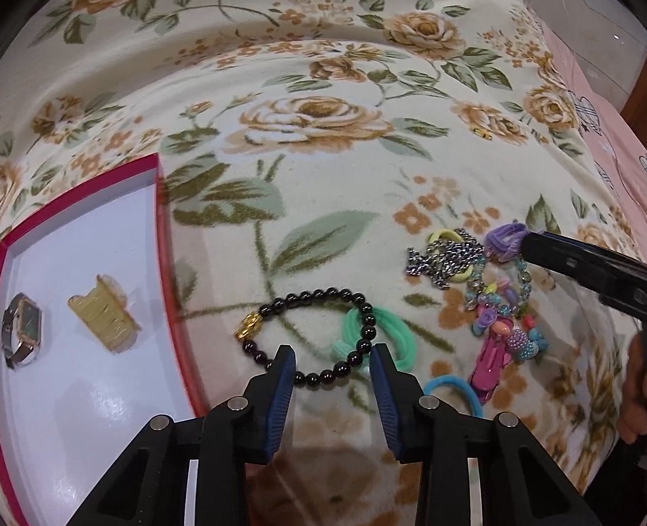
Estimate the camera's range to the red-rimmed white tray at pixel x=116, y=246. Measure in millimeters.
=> Close to 158 mm.
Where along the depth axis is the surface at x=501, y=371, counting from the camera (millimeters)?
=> I'd say 123 mm.
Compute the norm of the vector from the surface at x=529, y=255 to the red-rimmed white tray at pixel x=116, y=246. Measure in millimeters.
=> I'd say 285 mm.
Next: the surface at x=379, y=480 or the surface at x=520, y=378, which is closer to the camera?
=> The surface at x=379, y=480, by the look of it.
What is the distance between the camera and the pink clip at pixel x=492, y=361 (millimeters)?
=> Roughly 123 mm from the viewpoint.
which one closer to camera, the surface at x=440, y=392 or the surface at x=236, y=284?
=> I'd say the surface at x=440, y=392.
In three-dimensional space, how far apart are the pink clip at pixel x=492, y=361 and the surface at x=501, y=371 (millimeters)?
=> Looks like 12 mm.
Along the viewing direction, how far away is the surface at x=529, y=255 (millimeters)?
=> Its depth is about 133 mm.
